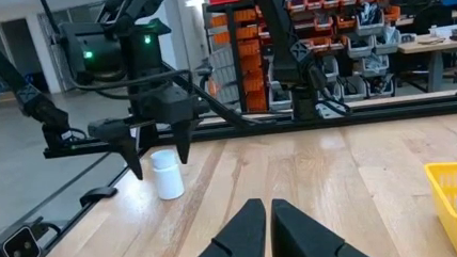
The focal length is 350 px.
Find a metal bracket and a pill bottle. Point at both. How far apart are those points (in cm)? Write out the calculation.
Metal bracket: at (99, 193), depth ≈ 58.6 cm
Pill bottle: at (167, 166), depth ≈ 52.4 cm
Gap across the image ≈ 13.5 cm
Depth gap = 58.6 − 52.4 = 6.2 cm
Total distance = √(gap across the image² + depth gap²) = √(13.5² + 6.2²) = 14.9 cm
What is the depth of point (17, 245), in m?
0.40
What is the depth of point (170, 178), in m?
0.53
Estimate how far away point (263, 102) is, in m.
2.73
